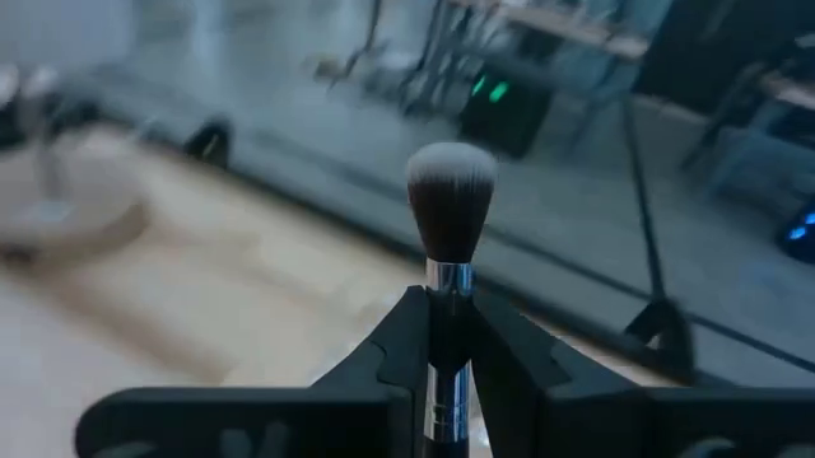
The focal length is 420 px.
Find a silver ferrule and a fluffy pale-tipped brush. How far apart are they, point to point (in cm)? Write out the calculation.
Silver ferrule: pixel (448, 275), depth ≈ 9.7 cm
Fluffy pale-tipped brush: pixel (451, 169), depth ≈ 9.4 cm
Gap across the image ≈ 2.4 cm
Depth gap = 9.7 - 9.4 = 0.3 cm
Straight-line distance = sqrt(gap across the image^2 + depth gap^2) = sqrt(2.4^2 + 0.3^2) = 2.4 cm
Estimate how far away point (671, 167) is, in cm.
307.1
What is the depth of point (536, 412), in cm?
6.1
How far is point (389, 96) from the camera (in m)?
3.109
